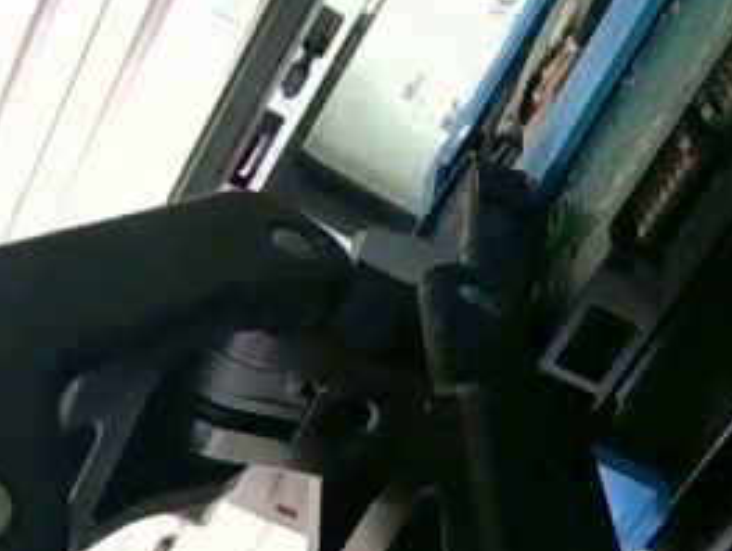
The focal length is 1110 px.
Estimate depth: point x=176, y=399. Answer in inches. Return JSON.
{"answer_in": 4.2}
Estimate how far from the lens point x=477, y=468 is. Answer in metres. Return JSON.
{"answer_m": 0.086}
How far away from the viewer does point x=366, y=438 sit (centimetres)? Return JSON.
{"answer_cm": 11.2}
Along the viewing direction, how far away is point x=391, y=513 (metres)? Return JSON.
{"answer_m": 0.099}
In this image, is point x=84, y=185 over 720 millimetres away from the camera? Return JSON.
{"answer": false}
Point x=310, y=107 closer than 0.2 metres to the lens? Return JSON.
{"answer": false}
